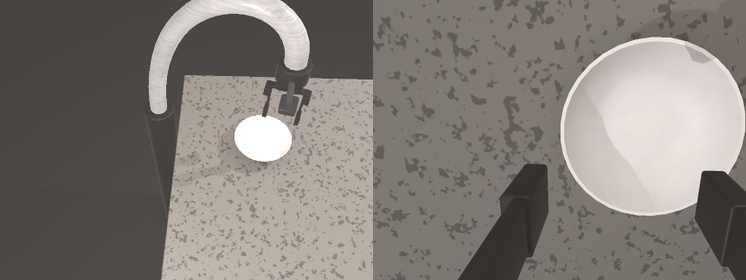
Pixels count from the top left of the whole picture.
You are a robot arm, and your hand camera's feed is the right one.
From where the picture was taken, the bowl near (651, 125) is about nine inches away.
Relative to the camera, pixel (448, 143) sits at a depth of eleven inches.
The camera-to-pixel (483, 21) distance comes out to nine inches.
